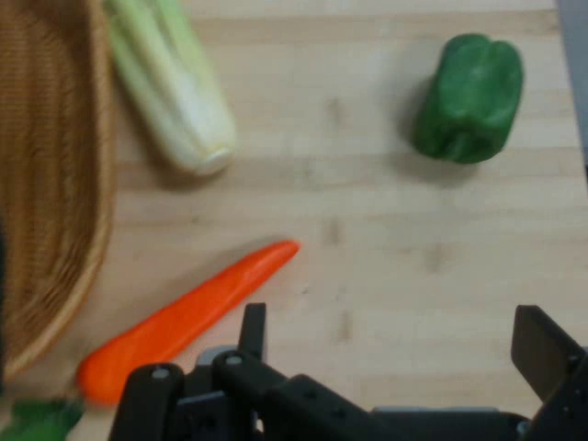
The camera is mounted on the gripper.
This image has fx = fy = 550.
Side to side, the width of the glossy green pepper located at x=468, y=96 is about 6.1 centimetres.
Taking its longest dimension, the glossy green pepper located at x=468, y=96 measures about 9.0 centimetres.
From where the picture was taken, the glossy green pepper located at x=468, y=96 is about 37.3 centimetres away.
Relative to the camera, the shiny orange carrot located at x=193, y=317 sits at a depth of 36.9 centimetres.
